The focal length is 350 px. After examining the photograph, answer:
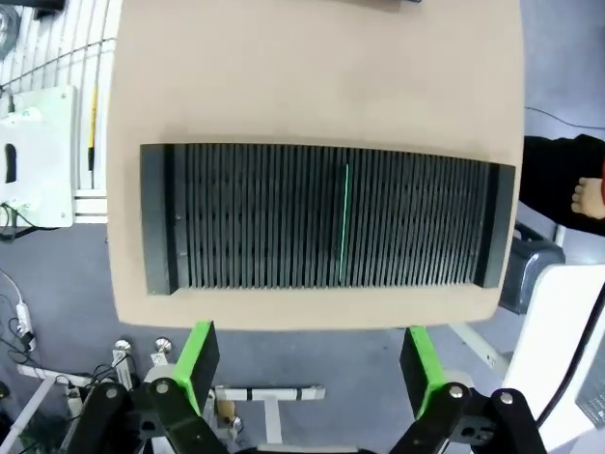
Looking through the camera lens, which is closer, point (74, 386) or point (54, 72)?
point (54, 72)

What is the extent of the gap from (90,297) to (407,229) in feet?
4.74

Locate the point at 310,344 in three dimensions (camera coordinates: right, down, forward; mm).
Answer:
(35, 533, 1507)

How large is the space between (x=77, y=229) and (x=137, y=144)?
1160mm

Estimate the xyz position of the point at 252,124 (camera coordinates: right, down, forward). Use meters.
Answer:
(-0.061, -0.126, 0.407)

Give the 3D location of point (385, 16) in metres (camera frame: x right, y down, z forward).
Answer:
(0.111, -0.282, 0.395)

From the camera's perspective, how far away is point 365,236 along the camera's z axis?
0.43 m

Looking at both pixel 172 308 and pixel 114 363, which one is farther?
pixel 114 363

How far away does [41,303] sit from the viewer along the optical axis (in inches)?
51.19

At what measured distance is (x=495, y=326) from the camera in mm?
1613

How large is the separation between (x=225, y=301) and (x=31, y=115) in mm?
485

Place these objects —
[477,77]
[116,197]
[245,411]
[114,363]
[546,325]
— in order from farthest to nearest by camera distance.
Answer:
[245,411], [114,363], [546,325], [477,77], [116,197]

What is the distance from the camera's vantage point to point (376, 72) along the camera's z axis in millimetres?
411

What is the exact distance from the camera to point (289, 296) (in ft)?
1.48

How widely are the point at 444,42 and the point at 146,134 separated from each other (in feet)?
1.38

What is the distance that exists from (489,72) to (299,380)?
4.940ft

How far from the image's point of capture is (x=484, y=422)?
81mm

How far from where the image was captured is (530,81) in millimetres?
1323

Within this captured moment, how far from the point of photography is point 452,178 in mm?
429

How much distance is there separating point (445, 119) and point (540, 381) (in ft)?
2.05

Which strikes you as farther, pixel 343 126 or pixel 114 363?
pixel 114 363

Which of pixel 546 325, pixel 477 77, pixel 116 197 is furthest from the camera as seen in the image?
pixel 546 325

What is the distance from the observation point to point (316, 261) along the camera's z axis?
16.99 inches
